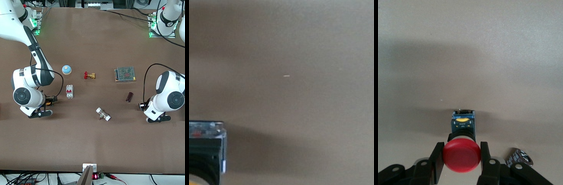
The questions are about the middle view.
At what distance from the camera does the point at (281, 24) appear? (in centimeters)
The depth is 18.1 cm.
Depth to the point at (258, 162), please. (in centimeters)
About 20.8 cm from the camera.
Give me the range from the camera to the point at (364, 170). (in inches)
It's roughly 8.8 in from the lens.
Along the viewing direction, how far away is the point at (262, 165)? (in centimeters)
Its depth is about 20.9 cm.
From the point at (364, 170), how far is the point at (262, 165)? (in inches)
The distance is about 2.8 in.
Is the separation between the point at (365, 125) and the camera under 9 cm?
No.
